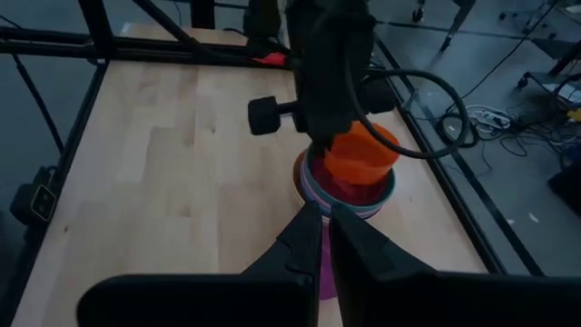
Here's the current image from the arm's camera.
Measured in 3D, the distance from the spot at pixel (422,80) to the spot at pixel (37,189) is 2573 millimetres.
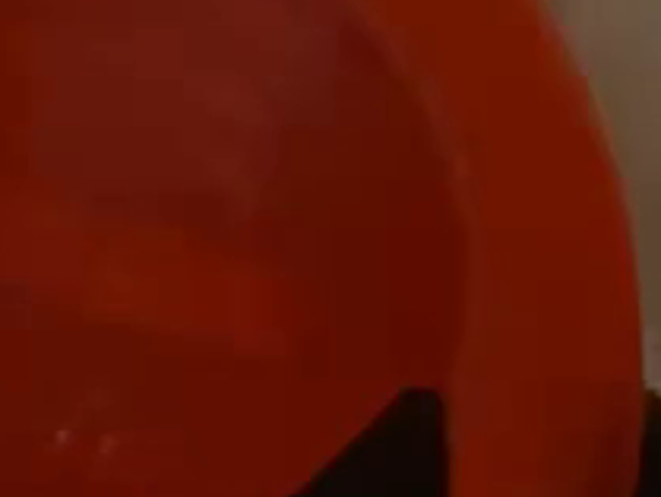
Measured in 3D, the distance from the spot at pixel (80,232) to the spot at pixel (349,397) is 37 millimetres.
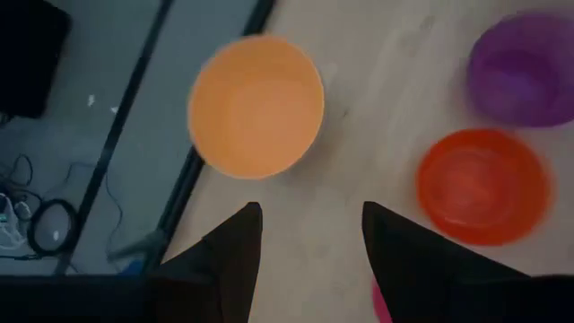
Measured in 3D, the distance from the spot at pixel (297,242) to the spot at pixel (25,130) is 2008 millimetres.
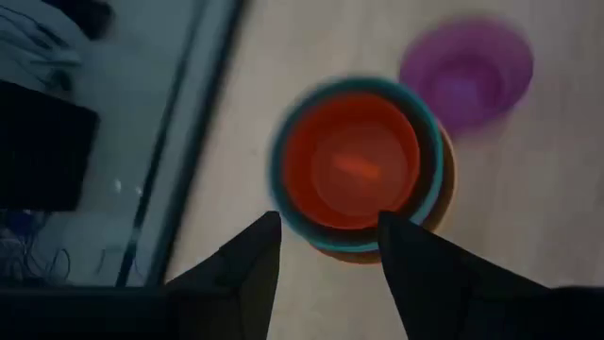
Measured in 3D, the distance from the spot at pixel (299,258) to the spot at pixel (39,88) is 2660 millimetres.
